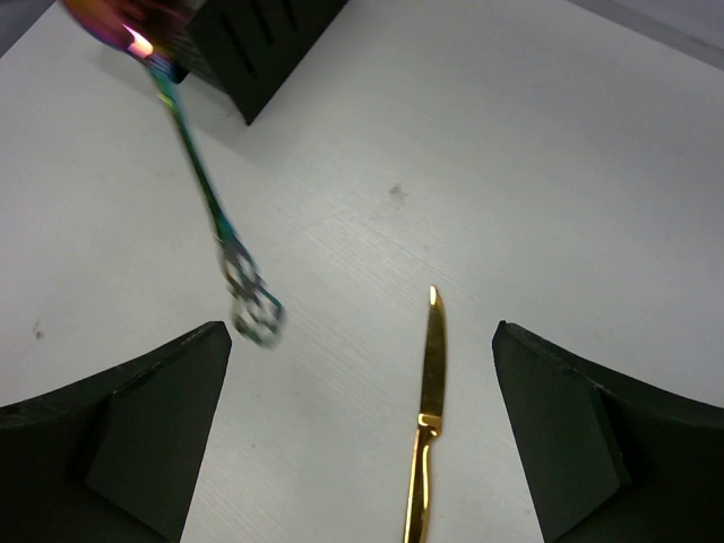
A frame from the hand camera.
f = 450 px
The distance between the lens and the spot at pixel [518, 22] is 42.8 cm.
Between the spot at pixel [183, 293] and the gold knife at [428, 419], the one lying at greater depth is the spot at pixel [183, 293].
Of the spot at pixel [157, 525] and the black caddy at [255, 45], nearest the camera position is the spot at pixel [157, 525].
